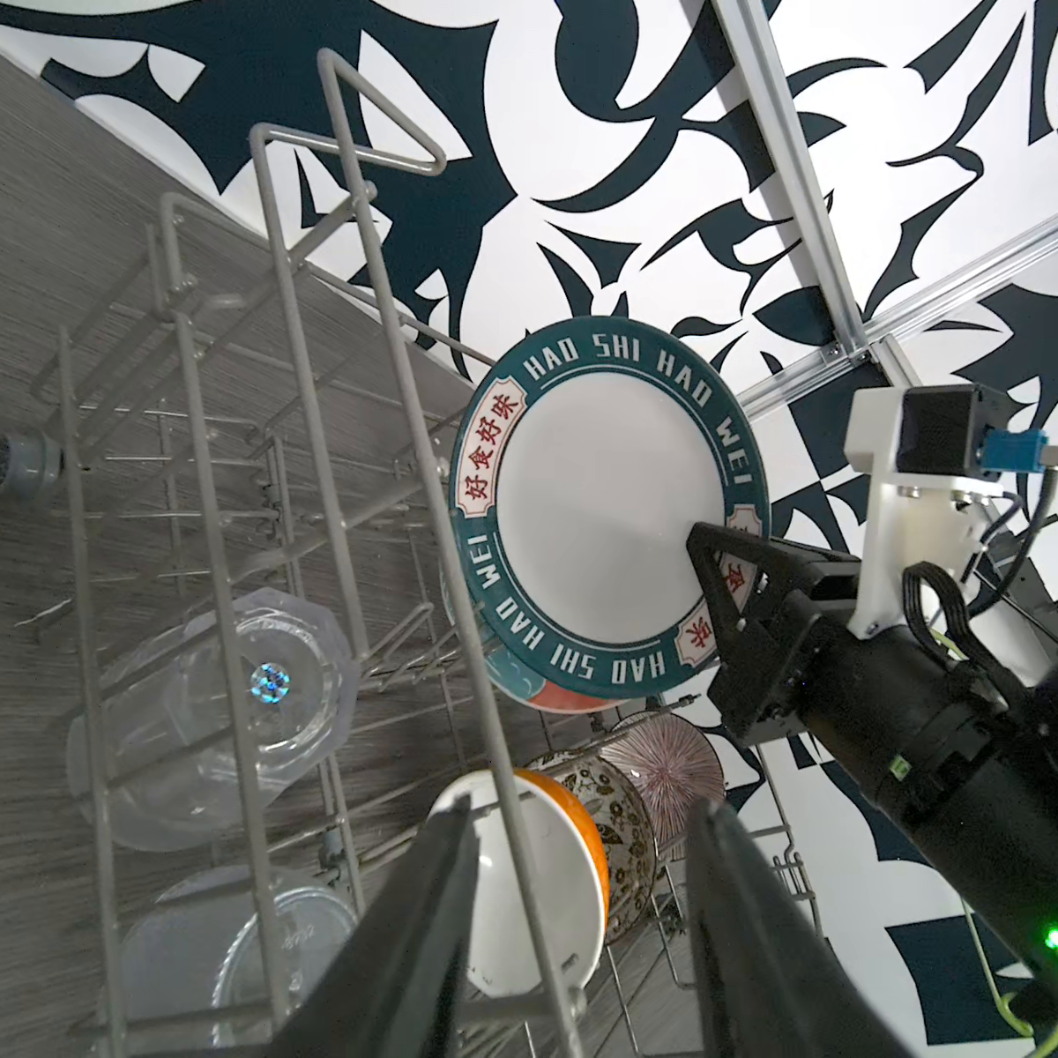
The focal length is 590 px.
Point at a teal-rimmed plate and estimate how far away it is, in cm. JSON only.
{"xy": [598, 514], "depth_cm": 34.7}
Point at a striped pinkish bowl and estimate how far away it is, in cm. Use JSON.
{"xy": [666, 765], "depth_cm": 47.6}
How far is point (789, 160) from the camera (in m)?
0.58
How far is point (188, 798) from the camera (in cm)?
20.2
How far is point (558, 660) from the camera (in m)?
0.34
